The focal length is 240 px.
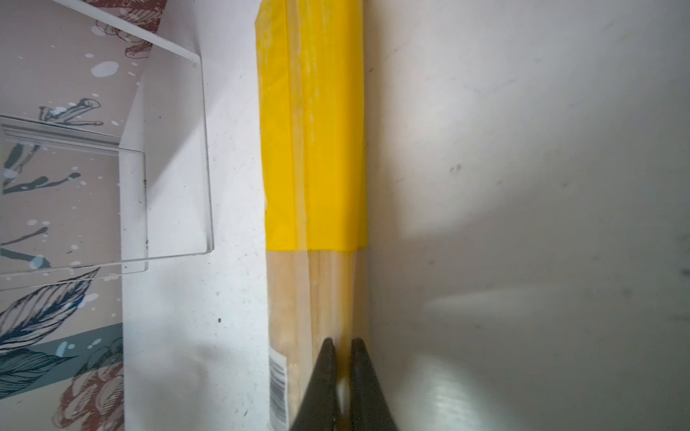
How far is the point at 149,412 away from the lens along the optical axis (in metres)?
0.40

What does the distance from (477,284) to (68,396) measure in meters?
0.88

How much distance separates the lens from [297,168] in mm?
121

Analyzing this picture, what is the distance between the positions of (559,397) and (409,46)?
12.6cm

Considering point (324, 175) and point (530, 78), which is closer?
point (530, 78)

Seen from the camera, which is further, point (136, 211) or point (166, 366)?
point (136, 211)

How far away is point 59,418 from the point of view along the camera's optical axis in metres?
0.53

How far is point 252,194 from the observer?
191 mm

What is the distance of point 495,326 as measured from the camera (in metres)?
0.08

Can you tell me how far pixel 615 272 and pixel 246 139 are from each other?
0.21 m

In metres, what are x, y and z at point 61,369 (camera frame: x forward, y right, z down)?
(0.542, -0.634, 0.332)

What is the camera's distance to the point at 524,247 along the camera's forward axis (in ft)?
0.26

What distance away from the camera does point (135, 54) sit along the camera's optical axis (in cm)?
47.5

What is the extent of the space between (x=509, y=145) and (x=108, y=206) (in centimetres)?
91.3

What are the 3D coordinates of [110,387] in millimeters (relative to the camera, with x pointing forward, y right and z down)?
(588, -568, 400)

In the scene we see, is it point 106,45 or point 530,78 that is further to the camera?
point 106,45

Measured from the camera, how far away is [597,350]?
6.7 centimetres
